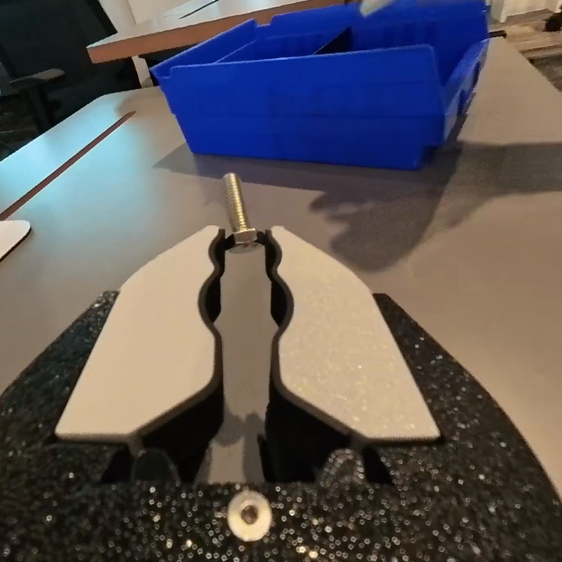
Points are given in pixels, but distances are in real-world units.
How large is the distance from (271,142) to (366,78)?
119 millimetres

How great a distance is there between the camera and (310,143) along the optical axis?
1.162 ft

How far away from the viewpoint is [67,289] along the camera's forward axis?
0.286 metres

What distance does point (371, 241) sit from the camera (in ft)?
0.898

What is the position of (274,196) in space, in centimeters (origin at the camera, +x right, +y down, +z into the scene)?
(-0.9, -8.0, 34.1)

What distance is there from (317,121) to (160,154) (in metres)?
0.230

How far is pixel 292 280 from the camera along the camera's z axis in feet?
0.330

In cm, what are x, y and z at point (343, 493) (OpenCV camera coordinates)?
(0.8, 2.9, 5.5)

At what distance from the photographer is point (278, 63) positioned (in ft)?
0.990

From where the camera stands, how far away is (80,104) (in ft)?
4.131

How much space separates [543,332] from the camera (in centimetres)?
20.4

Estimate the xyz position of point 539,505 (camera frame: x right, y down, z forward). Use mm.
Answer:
(37, 33, 61)

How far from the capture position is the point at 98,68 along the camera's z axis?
1.292 metres

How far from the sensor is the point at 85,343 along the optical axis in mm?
77
